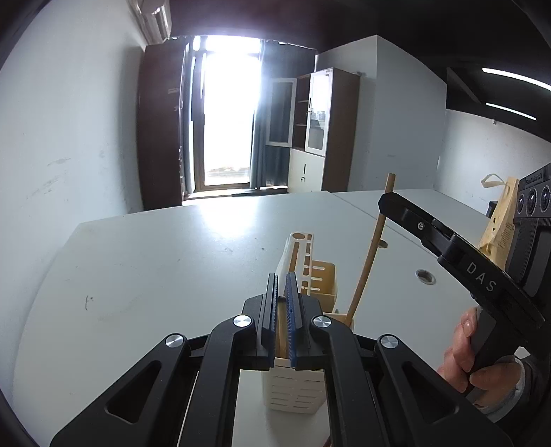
Operator: Say whether the cream slotted utensil holder is located less than 0.3 m from the camera that shot this. If something is missing from the image, reply 'n/a'.
Robot: Yes
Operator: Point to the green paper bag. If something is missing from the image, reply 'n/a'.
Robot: n/a
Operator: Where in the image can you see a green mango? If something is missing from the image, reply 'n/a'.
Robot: n/a
